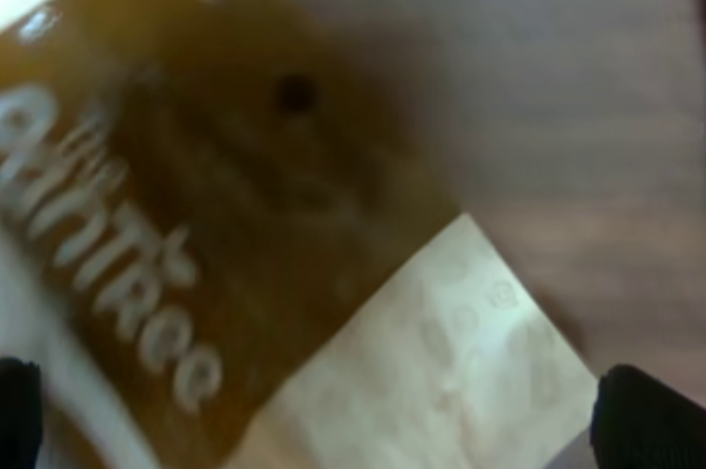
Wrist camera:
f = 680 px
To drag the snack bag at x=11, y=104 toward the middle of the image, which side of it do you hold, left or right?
Right.
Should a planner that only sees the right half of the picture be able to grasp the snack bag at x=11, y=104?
No.
